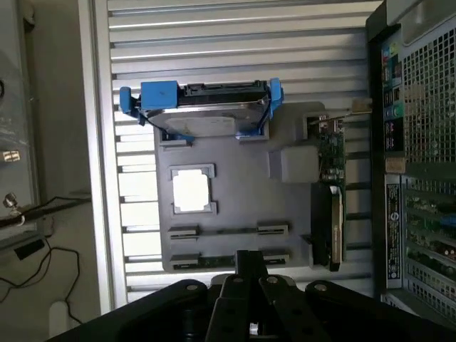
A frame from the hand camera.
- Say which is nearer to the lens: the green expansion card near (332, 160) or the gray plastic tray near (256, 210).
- the green expansion card
